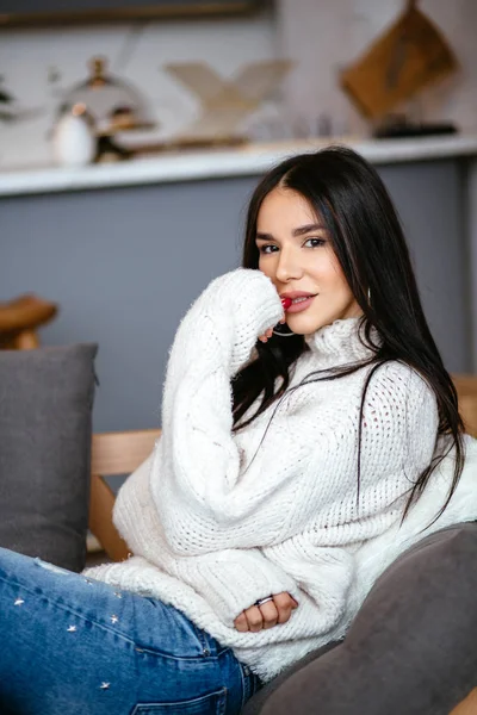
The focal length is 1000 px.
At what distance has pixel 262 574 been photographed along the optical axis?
123 cm

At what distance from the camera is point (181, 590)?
1.28 meters

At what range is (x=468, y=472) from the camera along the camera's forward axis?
4.55ft

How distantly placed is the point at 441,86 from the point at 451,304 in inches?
39.6

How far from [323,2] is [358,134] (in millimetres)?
528

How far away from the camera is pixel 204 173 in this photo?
2.82 m

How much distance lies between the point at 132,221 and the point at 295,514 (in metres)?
1.75

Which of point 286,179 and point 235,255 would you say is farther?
point 235,255

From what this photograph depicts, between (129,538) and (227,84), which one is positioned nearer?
(129,538)

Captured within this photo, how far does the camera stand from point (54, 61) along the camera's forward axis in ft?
13.1

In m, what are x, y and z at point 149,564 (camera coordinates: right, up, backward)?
(-0.12, -0.29, -1.39)

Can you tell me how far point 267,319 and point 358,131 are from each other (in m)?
2.73

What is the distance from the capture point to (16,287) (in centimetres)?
283

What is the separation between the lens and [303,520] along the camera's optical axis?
1.28m

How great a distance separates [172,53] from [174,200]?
56.4 inches

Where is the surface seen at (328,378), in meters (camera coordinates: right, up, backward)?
(0.13, -0.03, -1.39)

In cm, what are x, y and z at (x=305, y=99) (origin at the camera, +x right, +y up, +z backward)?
(27, 104, -400)

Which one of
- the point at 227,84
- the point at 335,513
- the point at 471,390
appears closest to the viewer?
the point at 335,513

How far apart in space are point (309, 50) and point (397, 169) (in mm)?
1164

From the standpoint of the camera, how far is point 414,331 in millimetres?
1434

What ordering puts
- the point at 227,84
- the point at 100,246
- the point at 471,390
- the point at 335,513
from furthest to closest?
the point at 227,84 → the point at 100,246 → the point at 471,390 → the point at 335,513

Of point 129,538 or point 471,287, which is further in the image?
point 471,287

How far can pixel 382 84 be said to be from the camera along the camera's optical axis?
3672 millimetres
